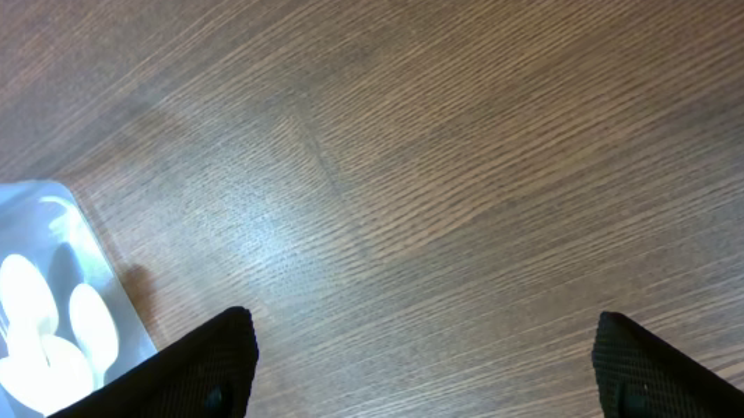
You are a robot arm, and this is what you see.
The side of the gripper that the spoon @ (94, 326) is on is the left.
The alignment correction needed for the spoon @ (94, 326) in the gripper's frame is 8.0in to the left and 5.3in down.
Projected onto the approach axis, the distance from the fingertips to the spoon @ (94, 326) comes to 5.4in.
